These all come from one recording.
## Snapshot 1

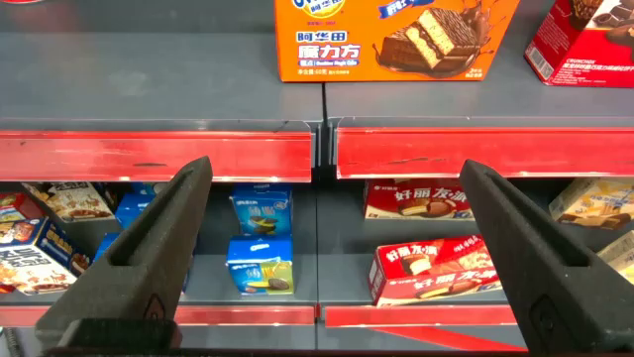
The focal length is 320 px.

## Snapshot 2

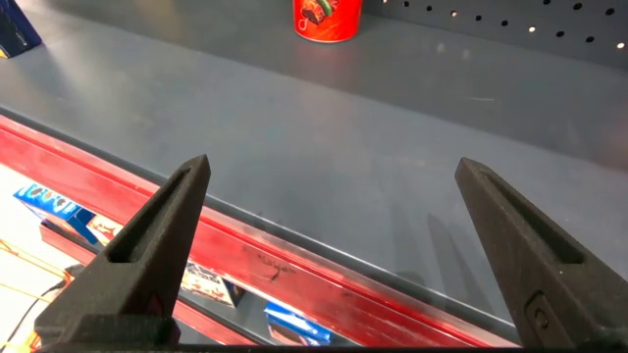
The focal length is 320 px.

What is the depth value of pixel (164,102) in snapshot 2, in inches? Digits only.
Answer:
11.0
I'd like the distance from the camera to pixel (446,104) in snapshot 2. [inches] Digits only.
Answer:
11.1
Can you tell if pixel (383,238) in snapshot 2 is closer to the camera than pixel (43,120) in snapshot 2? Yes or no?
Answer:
yes
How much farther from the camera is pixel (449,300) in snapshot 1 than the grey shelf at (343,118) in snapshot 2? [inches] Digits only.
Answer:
12.2
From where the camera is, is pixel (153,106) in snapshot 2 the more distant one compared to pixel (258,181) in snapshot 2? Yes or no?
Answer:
yes
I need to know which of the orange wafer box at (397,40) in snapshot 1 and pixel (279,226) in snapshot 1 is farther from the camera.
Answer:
pixel (279,226) in snapshot 1
